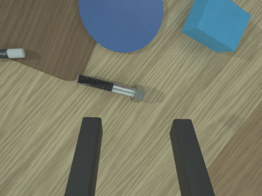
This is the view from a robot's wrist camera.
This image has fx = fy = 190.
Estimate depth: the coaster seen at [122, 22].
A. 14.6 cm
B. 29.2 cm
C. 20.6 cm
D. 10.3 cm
C
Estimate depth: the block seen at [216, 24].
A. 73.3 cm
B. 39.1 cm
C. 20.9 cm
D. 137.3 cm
C
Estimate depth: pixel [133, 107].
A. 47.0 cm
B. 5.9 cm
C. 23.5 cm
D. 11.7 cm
C
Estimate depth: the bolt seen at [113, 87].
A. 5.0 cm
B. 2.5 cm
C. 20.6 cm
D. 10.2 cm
C
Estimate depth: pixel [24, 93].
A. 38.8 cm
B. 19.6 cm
B
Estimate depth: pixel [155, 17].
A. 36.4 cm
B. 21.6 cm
B
